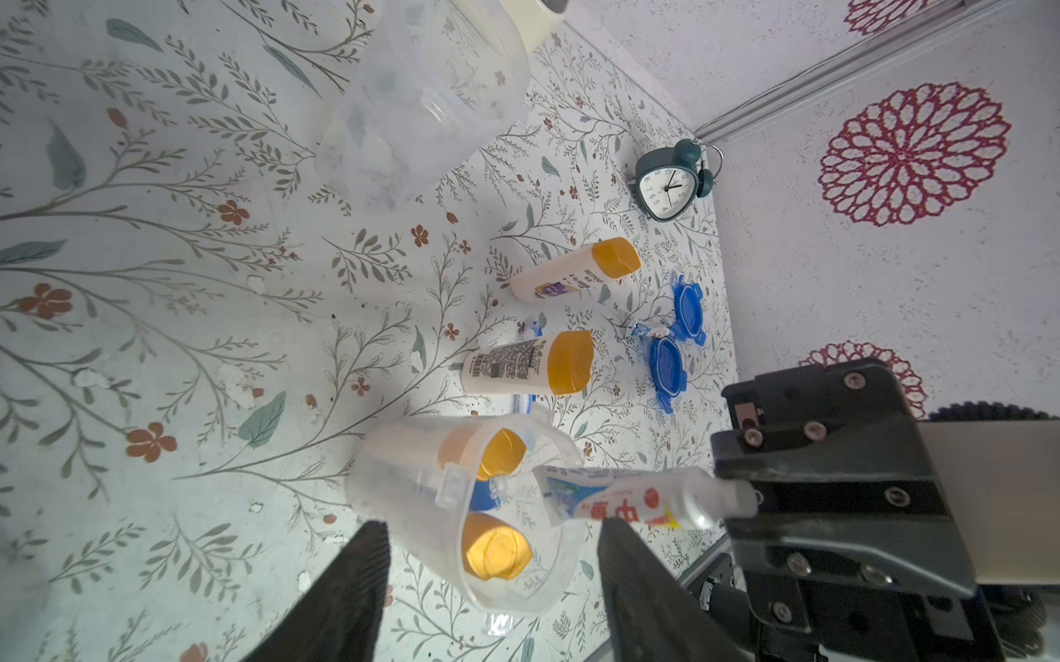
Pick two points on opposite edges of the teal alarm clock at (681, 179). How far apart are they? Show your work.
Physical span ≈ 8.5 cm
Edges: (659, 148), (694, 198)
Span in the image = √((694 - 659)² + (198 - 148)²) = 61 px
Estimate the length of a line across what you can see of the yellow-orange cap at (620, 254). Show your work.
Physical span ≈ 3.2 cm
Edges: (598, 266), (634, 248)
Span in the image = √((634 - 598)² + (266 - 248)²) = 40 px
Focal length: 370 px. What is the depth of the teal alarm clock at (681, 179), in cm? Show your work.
Distance = focal length × physical span / span in the image = 370 × 8.5 / 61 = 51.6 cm
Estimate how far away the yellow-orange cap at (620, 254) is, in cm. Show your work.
Distance = focal length × physical span / span in the image = 370 × 3.2 / 40 = 29.6 cm
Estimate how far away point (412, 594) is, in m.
0.26
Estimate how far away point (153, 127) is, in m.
0.20
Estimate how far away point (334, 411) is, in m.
0.24
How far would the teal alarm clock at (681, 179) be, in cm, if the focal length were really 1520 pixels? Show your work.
Distance = focal length × physical span / span in the image = 1520 × 8.5 / 61 = 211.8 cm
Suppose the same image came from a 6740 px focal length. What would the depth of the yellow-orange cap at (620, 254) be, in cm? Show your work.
Distance = focal length × physical span / span in the image = 6740 × 3.2 / 40 = 539.2 cm
